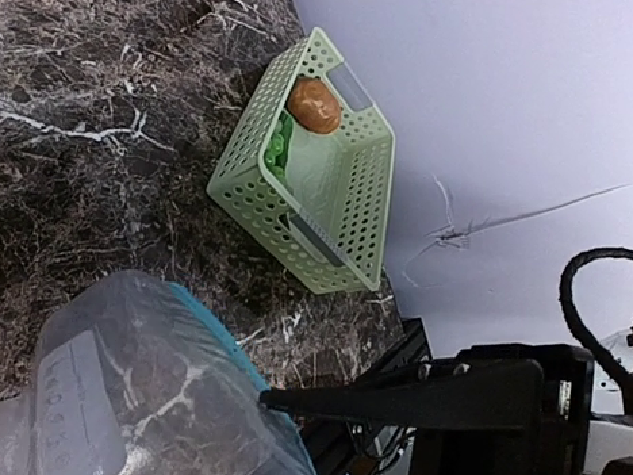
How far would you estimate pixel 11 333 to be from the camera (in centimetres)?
25.6

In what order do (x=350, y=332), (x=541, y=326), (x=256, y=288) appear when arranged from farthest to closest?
(x=541, y=326)
(x=350, y=332)
(x=256, y=288)

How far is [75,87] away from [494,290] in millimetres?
653

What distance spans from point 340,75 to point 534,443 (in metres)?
0.578

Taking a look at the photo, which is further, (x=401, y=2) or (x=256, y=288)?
(x=401, y=2)

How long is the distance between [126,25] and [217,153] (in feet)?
0.550

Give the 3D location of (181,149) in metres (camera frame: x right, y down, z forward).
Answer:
(-0.130, -0.086, 0.434)

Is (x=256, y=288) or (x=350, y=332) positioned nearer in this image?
(x=256, y=288)

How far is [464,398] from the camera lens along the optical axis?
0.120 m

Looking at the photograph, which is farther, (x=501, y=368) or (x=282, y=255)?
(x=282, y=255)

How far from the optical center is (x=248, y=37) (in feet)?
1.914

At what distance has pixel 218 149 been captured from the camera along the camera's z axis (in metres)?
0.478

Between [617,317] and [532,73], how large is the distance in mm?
400

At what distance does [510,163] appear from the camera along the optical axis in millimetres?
668

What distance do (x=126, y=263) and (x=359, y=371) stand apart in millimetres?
351

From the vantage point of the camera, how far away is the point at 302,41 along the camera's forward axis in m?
0.557

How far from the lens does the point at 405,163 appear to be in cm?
75.7

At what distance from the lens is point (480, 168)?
0.694m

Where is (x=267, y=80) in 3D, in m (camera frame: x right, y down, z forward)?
(-0.060, -0.193, 0.547)

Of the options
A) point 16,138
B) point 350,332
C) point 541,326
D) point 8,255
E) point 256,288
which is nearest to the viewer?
point 8,255

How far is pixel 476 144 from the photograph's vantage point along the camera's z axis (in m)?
0.691

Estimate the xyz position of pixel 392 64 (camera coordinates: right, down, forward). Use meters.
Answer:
(0.128, -0.293, 0.740)

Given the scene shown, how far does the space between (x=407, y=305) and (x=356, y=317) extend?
21.0cm
